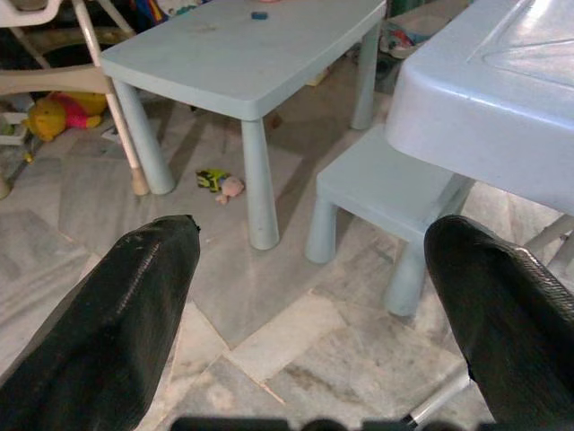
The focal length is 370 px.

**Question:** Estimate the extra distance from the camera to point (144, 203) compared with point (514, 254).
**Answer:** 1.042 meters

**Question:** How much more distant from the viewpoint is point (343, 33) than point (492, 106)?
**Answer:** 0.729 meters

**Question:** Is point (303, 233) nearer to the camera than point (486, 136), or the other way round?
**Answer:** Point (486, 136)

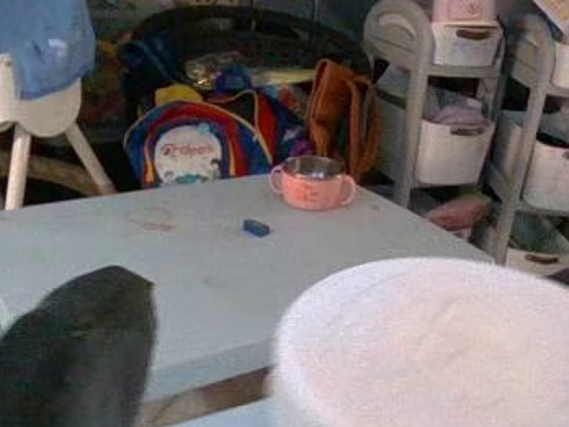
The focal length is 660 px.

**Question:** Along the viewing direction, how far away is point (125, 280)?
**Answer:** 0.093 meters

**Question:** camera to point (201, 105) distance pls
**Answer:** 1.345 meters

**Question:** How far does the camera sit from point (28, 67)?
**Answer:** 1.184 meters

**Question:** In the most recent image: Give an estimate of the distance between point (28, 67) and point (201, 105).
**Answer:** 0.329 meters

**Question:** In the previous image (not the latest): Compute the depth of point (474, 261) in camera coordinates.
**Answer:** 0.077 meters

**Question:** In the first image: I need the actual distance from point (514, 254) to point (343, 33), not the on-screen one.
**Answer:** 0.941 meters

